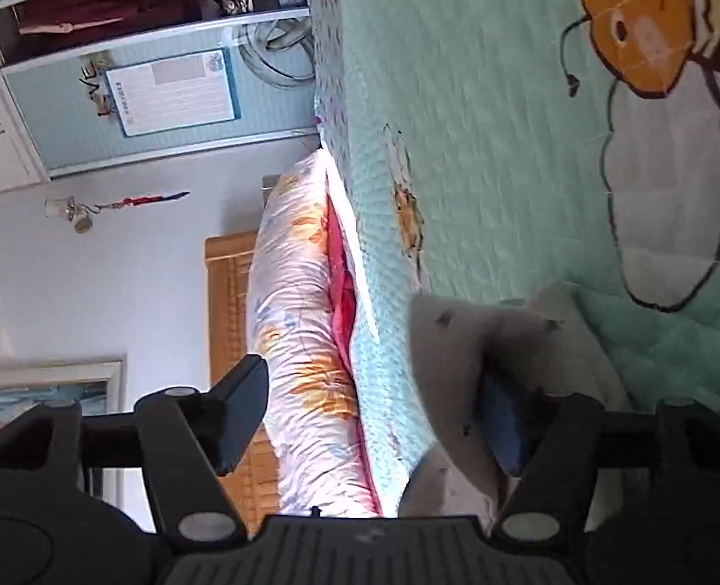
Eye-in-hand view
How much distance separates the camera from the surface at <14, 172>? Round it.

2.6 m

i need the depth for the surface at <673, 20>
Round it.

0.1 m

What's the range from the camera to the surface at <304, 443>? Round it.

1.3 m

